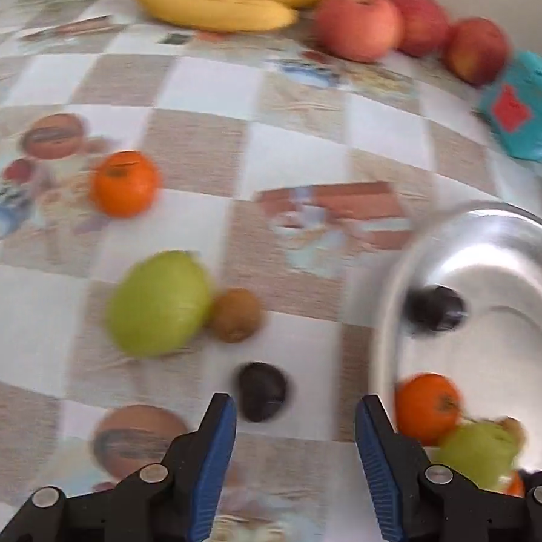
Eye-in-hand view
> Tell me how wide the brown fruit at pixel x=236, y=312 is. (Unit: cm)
It measures about 2.5 cm.
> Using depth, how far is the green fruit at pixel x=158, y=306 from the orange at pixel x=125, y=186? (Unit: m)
About 0.067 m.
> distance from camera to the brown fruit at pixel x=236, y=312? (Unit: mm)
Approximately 158 mm.
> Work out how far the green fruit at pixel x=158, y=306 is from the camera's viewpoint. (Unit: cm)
Around 14.0 cm.
